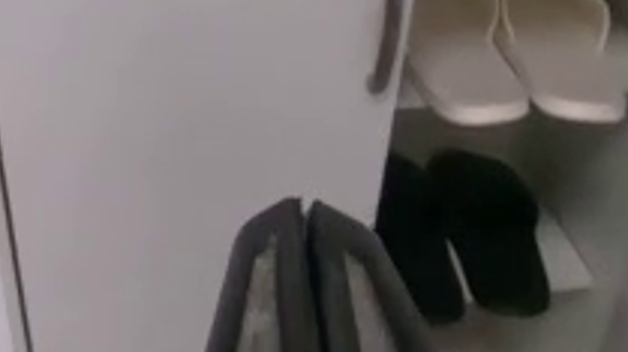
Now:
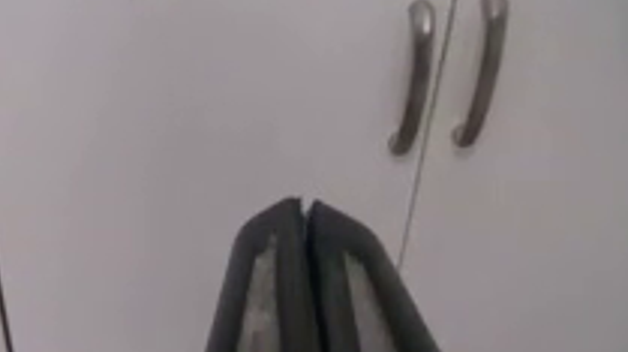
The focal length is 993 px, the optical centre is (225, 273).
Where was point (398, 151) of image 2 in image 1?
[375, 90]
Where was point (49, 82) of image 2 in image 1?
[57, 17]
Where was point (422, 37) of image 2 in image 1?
out of view
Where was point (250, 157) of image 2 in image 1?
[240, 94]
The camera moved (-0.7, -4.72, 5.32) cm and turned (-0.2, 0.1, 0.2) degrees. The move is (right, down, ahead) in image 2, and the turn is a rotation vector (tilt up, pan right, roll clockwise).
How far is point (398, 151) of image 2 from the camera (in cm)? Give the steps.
Match in image 1: (375, 90)
Lens distortion: small
Corrected for the turn = (375, 90) rotated by (0.2, -0.1, -0.2) degrees = (373, 86)
Parallax in y = 86 - 151 = -65 px
Pixels from centre = 86 - 273 = -187 px
Depth = (focal length · move down - pixels from centre · move ahead) / parallax = (993 · (-4.72) - (-187) · 5.32) / (-65) = (-4686.96 - (-994.84)) / (-65) = -3692.12 / (-65) = 56.8 cm
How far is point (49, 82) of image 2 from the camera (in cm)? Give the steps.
Match in image 1: (57, 17)
Lens distortion: small
Corrected for the turn = (57, 17) rotated by (0.2, -0.1, -0.2) degrees = (54, 14)
Parallax in y = 14 - 82 = -68 px
Pixels from centre = 14 - 273 = -259 px
Depth = (focal length · move down - pixels from centre · move ahead) / parallax = (993 · (-4.72) - (-259) · 5.32) / (-68) = (-4686.96 - (-1377.88)) / (-68) = -3309.08 / (-68) = 48.7 cm
